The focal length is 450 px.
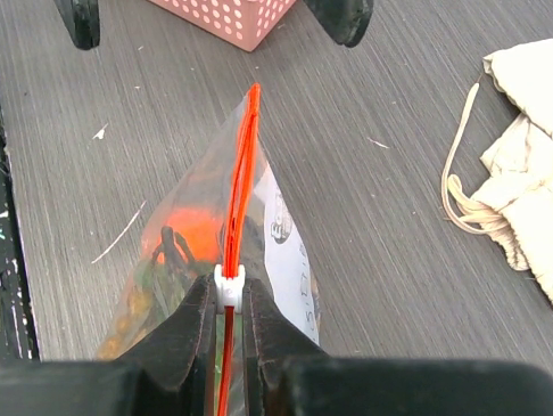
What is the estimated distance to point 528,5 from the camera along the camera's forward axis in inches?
22.45

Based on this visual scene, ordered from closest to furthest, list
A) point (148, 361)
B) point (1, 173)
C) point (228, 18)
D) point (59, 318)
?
1. point (148, 361)
2. point (59, 318)
3. point (1, 173)
4. point (228, 18)

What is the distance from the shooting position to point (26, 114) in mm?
473

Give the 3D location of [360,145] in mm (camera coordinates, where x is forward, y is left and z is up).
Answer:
(478, -86, 64)

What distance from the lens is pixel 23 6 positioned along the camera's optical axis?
1.758 ft

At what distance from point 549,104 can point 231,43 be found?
1.099ft

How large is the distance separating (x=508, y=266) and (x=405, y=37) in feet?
0.924

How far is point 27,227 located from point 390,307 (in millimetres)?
356

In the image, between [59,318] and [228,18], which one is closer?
[59,318]

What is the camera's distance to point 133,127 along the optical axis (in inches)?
18.62

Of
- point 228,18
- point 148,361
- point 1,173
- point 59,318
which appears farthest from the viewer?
point 228,18

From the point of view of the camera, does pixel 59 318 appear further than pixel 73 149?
No

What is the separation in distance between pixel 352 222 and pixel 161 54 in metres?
0.291

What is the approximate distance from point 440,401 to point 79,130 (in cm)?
49.9

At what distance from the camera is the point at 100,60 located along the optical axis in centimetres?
50.7

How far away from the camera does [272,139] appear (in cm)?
47.4

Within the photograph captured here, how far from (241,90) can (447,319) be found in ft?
1.023

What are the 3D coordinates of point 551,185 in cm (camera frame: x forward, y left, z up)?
(42.2, -24.5, 2.0)

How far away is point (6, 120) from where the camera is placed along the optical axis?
1.537 feet

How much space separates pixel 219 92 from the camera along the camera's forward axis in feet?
1.627

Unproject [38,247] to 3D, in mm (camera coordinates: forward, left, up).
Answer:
(412, 231, -38)

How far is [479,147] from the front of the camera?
48.3cm

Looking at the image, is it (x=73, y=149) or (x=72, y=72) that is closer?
(x=73, y=149)
